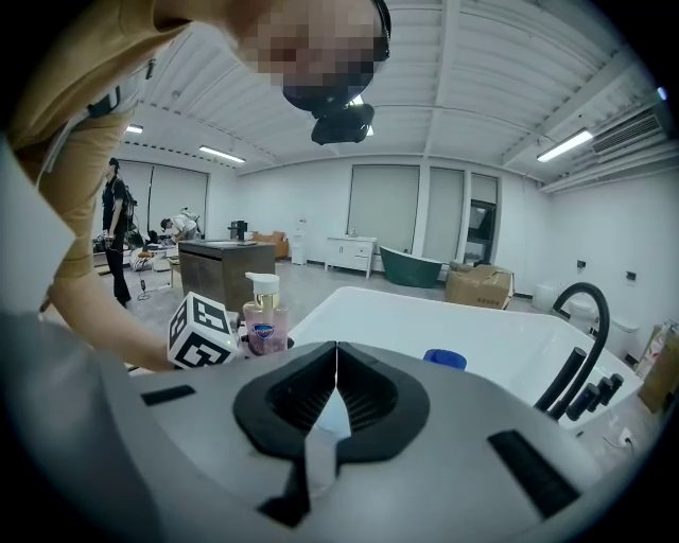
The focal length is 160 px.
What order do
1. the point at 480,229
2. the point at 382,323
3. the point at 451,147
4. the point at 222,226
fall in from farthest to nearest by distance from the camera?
the point at 222,226, the point at 480,229, the point at 451,147, the point at 382,323

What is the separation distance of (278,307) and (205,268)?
3.430 feet

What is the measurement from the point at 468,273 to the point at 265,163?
545.9 centimetres

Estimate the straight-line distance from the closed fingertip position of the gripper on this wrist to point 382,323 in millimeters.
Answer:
551

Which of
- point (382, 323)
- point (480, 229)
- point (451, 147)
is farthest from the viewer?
point (480, 229)

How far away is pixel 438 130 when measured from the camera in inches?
77.76

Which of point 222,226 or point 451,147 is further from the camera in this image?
point 222,226

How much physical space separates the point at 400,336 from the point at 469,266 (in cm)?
284.3

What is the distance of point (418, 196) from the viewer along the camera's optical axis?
3020 millimetres

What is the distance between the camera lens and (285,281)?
8.774ft

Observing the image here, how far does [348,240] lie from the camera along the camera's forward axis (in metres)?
3.203

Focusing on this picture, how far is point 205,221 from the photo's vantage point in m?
3.966

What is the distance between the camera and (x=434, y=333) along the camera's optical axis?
556mm

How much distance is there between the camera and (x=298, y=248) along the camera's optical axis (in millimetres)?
3851

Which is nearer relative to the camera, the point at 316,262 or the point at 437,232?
the point at 437,232

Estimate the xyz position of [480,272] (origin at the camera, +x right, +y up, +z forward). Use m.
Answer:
(2.075, -0.094, 1.893)

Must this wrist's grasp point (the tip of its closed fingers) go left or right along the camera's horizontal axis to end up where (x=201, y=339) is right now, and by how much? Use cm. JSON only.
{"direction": "left", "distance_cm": 14.2}

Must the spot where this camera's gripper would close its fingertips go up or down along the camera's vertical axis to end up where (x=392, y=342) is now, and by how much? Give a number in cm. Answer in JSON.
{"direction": "down", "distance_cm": 21.0}

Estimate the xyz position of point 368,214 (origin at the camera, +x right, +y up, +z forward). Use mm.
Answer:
(682, 1167, 3522)

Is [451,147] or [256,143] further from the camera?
[256,143]

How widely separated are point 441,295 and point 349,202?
2.775 metres

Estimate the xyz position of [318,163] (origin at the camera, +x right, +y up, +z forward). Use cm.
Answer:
(-50.5, 257.0, 361.0)

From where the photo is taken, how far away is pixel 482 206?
2.639 meters

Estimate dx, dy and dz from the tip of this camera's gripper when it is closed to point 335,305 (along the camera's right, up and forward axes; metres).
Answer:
(-0.007, -0.127, 0.589)

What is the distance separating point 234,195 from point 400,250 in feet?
17.680

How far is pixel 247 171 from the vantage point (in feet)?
13.769

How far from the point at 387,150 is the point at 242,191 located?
4577 mm
